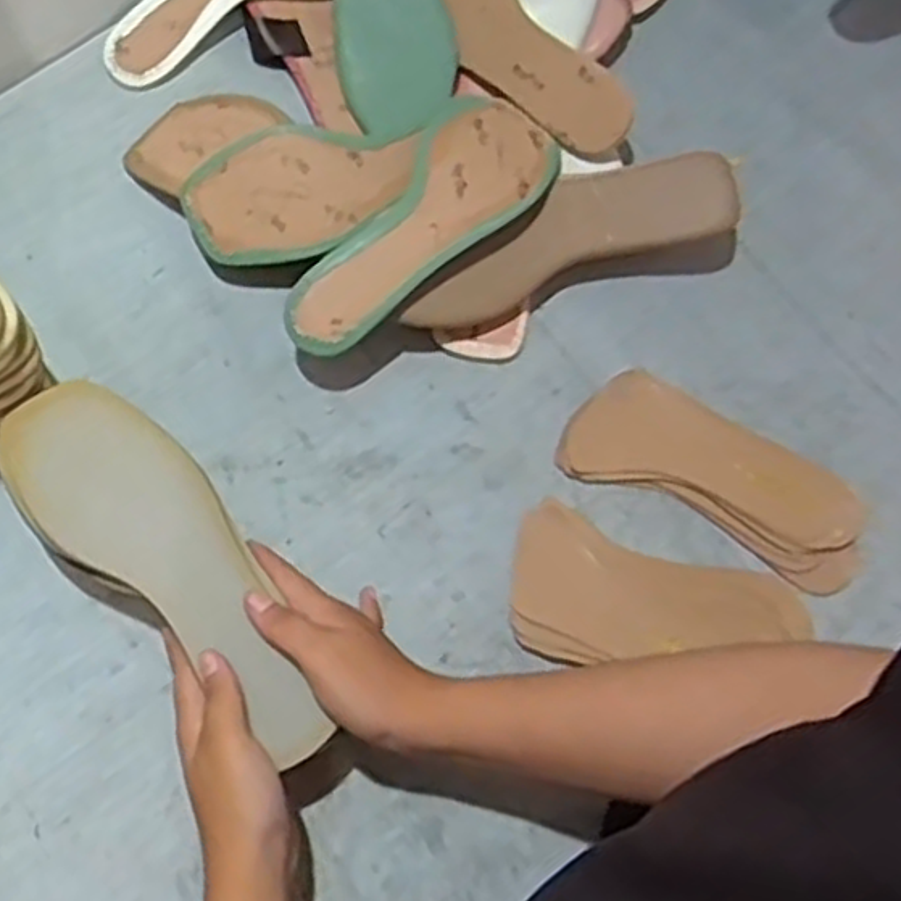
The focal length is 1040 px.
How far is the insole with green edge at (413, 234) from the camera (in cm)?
66.2
